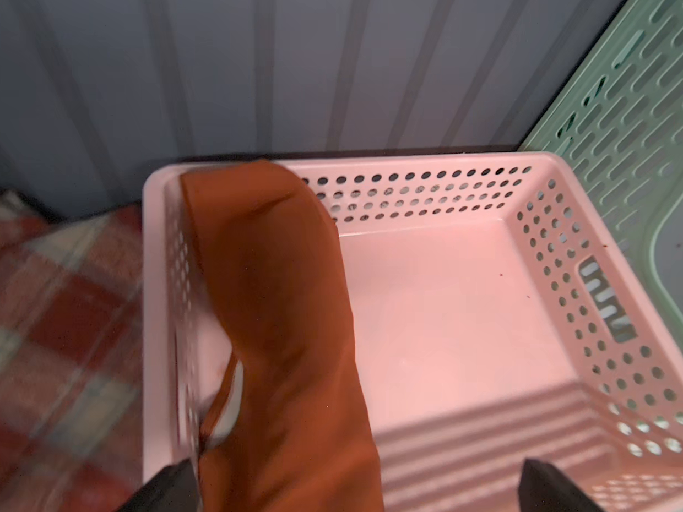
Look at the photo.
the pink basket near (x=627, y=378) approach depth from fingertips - 15.5 centimetres
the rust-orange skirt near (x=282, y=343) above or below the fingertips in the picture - above
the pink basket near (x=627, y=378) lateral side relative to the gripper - right
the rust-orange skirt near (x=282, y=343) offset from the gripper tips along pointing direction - 11.5 centimetres
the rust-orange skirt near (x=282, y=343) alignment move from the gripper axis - left 4.2 centimetres; down 4.6 centimetres
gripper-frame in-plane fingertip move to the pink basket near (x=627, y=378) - right 20.8 centimetres; down 10.7 centimetres
